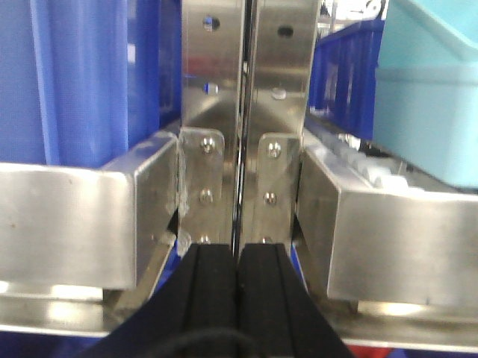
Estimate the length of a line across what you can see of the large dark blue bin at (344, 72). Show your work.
Actual span ≈ 16.2 cm
Edge pixels: (339, 127), (350, 25)
Apparent span = √((350 - 339)² + (127 - 25)²) = 103 px
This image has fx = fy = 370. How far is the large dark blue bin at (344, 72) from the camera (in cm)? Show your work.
Distance from the camera = focal length · actual span / apparent span = 370 · 16.2 / 103 = 58.2 cm
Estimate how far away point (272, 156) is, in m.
0.33
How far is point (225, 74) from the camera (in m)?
0.30
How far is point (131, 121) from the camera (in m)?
0.29
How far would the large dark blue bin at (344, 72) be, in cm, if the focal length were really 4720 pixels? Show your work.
Distance from the camera = focal length · actual span / apparent span = 4720 · 16.2 / 103 = 742.4 cm
